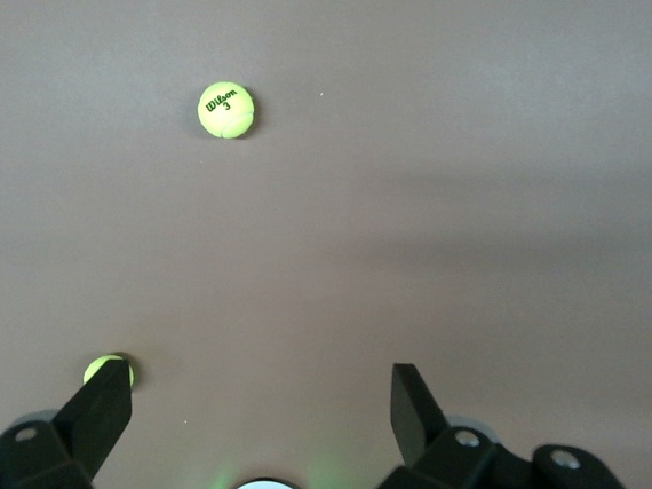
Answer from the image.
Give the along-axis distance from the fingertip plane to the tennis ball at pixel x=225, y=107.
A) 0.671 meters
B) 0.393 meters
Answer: B)
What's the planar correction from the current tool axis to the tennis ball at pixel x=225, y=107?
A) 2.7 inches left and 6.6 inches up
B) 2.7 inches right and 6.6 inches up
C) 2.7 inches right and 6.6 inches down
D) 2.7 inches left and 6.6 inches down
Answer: A)
